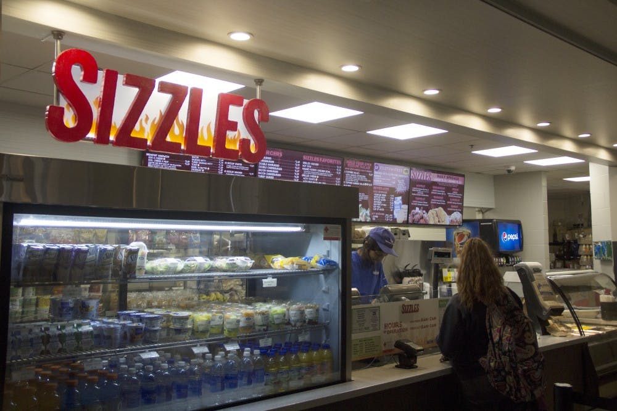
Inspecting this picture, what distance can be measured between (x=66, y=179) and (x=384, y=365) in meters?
2.16

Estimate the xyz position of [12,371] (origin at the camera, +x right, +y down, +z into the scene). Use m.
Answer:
(-1.13, 0.63, 2.09)

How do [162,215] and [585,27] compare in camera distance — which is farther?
[585,27]

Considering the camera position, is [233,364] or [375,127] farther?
[375,127]

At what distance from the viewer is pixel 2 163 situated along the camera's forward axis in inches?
77.7

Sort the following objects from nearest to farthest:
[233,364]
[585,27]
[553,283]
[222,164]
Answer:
[233,364]
[585,27]
[553,283]
[222,164]

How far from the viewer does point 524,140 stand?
632 centimetres

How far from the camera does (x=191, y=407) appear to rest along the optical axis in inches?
95.6

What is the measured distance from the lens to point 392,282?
7.23 meters

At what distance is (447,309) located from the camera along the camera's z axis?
3.16 meters

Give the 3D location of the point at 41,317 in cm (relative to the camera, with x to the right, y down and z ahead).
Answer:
(-110, 46, 227)

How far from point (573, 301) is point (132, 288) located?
4.25m

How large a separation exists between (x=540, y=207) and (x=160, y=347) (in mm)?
8283

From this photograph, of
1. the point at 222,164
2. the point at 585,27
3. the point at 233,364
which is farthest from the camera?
the point at 222,164

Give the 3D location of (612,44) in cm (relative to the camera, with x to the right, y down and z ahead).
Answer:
(201, -107, 365)

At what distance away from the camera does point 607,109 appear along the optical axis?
5332mm

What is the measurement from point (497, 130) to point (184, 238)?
4260 millimetres

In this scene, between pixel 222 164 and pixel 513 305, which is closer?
pixel 513 305

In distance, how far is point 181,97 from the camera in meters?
3.43

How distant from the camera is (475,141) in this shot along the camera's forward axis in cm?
673

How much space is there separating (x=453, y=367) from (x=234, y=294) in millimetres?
1376

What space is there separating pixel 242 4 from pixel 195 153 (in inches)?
39.3

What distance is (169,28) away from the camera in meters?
3.42
